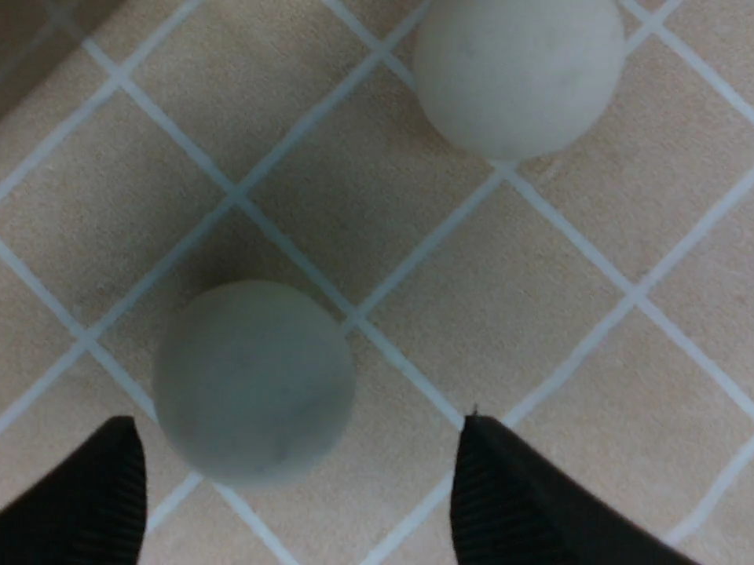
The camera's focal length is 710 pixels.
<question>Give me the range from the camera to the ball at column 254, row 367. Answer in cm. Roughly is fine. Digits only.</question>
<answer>12</answer>
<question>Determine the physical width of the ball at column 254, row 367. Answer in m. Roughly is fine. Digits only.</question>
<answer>0.04</answer>
